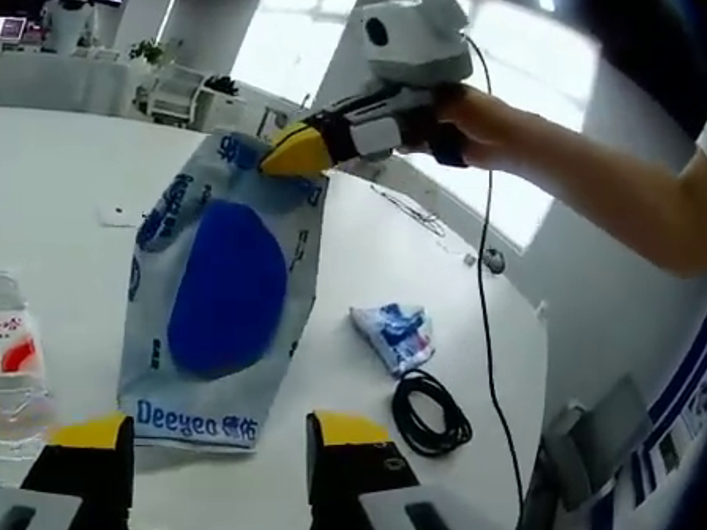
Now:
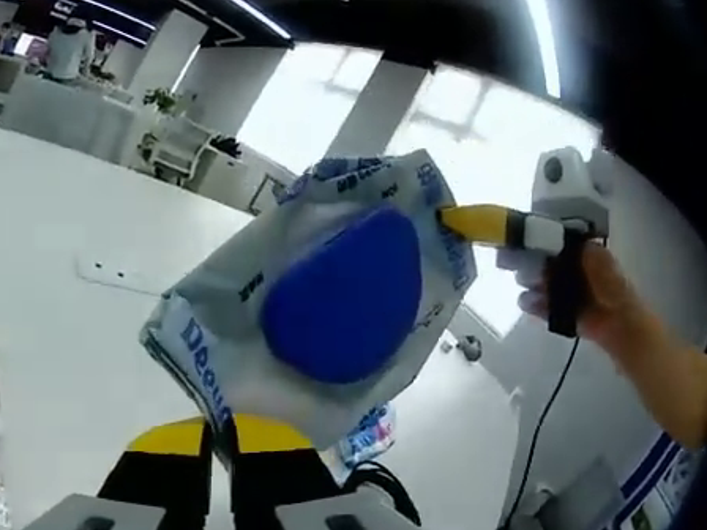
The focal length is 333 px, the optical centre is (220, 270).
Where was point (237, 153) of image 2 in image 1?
[234, 91]
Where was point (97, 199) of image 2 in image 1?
[104, 151]
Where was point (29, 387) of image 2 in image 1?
[71, 337]
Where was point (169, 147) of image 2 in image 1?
[164, 95]
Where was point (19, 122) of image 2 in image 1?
[11, 97]
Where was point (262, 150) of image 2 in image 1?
[258, 85]
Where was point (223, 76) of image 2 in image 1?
[206, 19]
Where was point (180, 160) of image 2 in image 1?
[178, 106]
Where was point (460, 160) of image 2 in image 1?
hidden
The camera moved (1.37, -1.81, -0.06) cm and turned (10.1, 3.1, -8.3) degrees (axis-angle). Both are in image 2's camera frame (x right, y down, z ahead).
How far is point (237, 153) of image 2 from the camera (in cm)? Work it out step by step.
Same point in image 1: (234, 91)
Lens distortion: too large to triangulate
Depth by eye ≈ 355.5 cm
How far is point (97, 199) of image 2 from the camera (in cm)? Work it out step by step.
Same point in image 1: (104, 151)
Lens distortion: too large to triangulate
Depth by eye ≈ 61.0 cm
